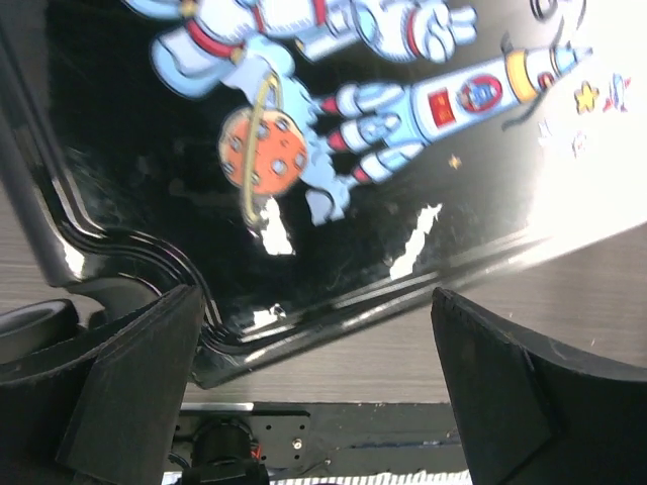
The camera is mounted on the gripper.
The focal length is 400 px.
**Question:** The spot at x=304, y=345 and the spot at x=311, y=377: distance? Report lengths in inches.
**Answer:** Straight line: 11.1 inches.

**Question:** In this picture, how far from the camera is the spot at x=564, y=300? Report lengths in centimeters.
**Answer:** 53.8 centimeters from the camera.

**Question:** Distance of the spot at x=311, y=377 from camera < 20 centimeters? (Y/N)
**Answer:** N

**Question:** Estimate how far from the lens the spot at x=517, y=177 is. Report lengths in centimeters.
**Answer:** Roughly 21.4 centimeters from the viewpoint.

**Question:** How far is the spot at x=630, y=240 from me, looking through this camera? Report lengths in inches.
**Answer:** Around 21.5 inches.

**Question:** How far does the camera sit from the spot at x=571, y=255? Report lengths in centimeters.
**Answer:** The depth is 52.5 centimeters.

